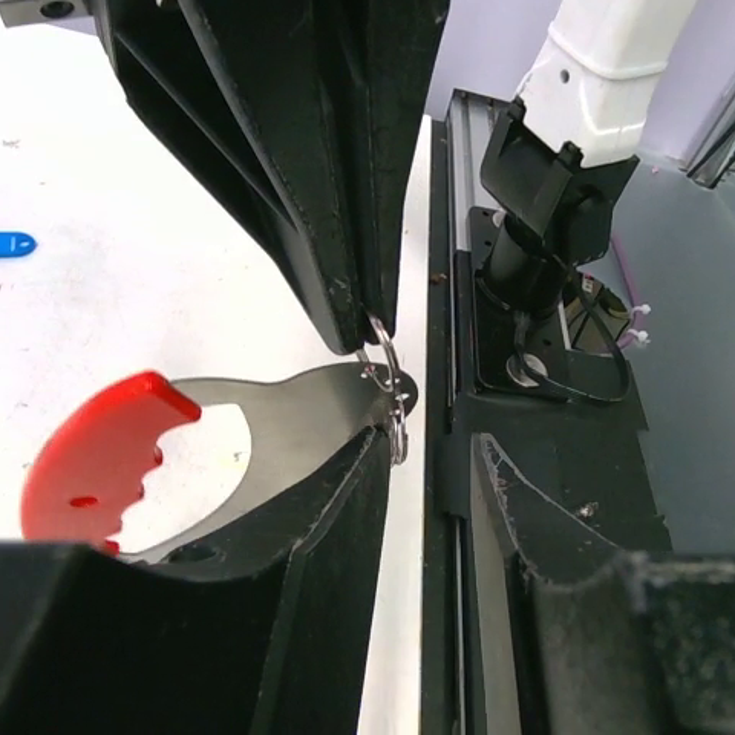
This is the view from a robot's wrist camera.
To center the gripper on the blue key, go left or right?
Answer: Left
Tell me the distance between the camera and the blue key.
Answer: Approximately 38 cm
